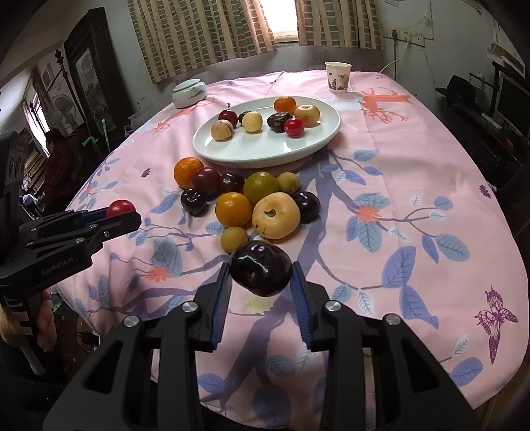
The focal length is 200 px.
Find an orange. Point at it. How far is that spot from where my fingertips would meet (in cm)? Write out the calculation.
Where the fingertips would meet: pixel (264, 272), depth ≈ 12.9 cm
Orange: pixel (232, 207), depth ≈ 19.9 cm
Ahead = object depth - fingertip depth = 19.9 - 12.9 = 7.0 cm
Right of the fingertips ≈ -3.0 cm
Down from the fingertips ≈ -4.6 cm
Straight-line distance = √(ahead² + right² + down²) = √(7.0² + (-3.0)² + (-4.6)²) = 8.9 cm
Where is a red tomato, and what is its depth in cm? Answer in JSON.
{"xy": [293, 126], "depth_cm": 29.6}
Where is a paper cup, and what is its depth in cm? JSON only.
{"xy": [337, 71], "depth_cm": 39.7}
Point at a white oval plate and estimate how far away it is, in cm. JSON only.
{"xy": [265, 149], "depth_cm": 30.4}
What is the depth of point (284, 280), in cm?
10.6
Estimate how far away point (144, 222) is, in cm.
25.7
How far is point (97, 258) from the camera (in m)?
0.22
